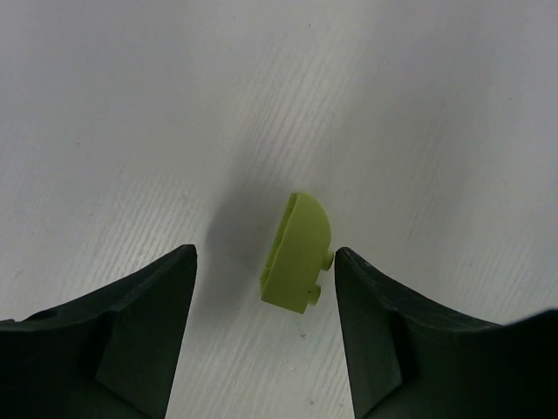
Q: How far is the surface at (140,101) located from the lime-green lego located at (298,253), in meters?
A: 0.100 meters
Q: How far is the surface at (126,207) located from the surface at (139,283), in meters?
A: 0.071 meters
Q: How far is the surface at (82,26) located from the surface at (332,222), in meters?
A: 0.145 meters
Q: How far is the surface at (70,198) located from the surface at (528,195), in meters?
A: 0.225 meters
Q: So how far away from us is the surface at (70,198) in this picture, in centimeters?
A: 15.7 centimeters
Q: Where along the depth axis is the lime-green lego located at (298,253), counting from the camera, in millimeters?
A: 137 millimeters
